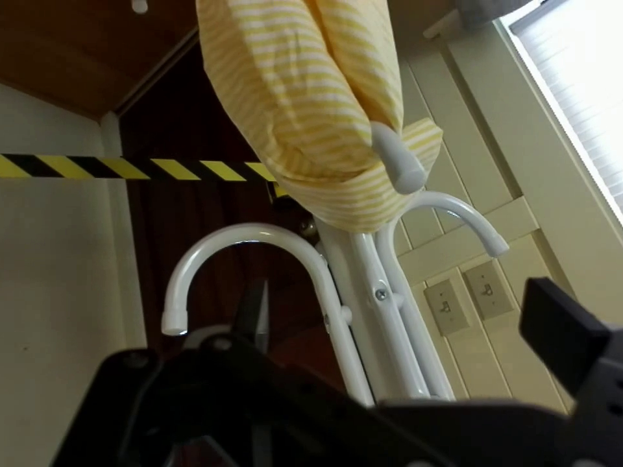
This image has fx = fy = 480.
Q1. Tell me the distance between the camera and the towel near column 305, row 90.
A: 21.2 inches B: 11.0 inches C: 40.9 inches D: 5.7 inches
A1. B: 11.0 inches

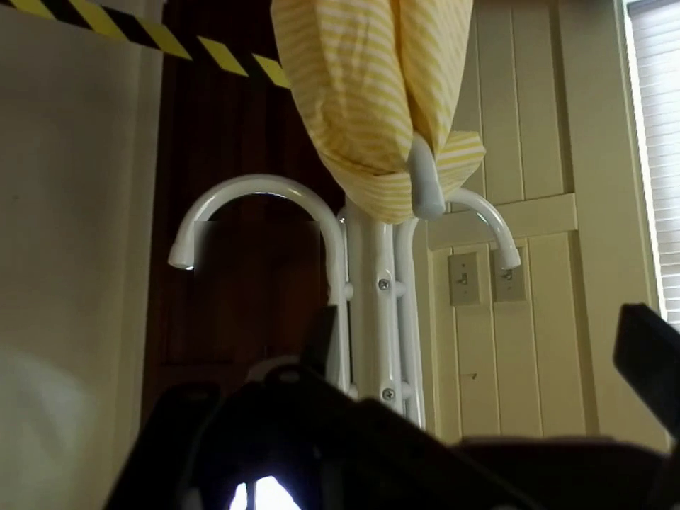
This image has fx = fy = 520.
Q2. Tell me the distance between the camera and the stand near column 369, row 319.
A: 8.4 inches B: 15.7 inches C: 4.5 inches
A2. B: 15.7 inches

